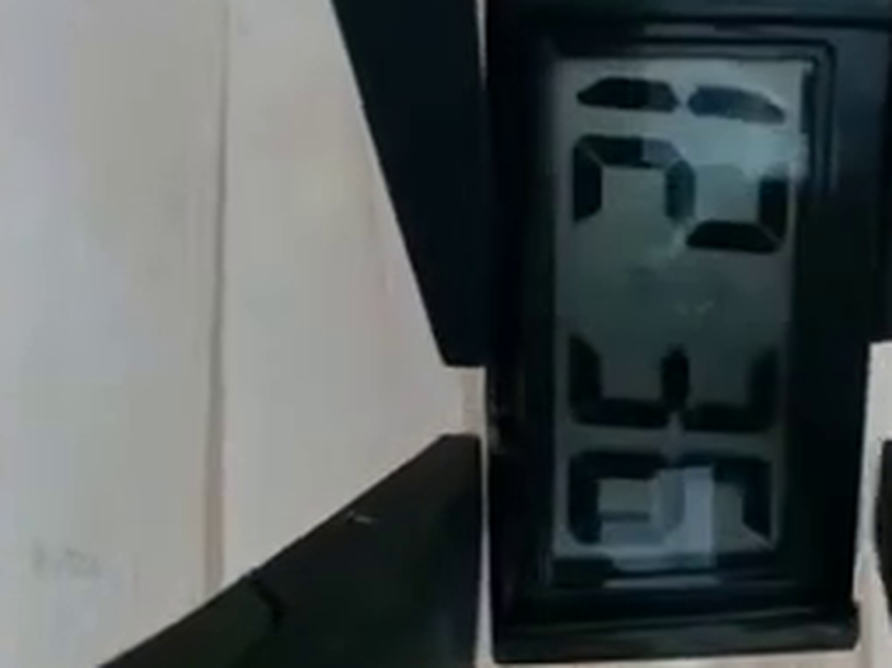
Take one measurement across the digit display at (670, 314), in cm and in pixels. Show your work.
Real size: about 3.2 cm
Edge pixels: (501, 314), (865, 314)
Size in the image = 865 - 501 = 364 px
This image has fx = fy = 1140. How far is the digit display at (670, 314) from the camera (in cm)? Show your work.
Distance from the camera = focal length * real size / size in the image = 1140 * 3.2 / 364 = 10.0 cm
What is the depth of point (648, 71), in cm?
9.3
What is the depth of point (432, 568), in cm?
8.2
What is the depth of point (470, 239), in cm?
9.4
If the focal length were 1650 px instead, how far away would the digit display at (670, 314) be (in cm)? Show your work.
Distance from the camera = focal length * real size / size in the image = 1650 * 3.2 / 364 = 14.5 cm
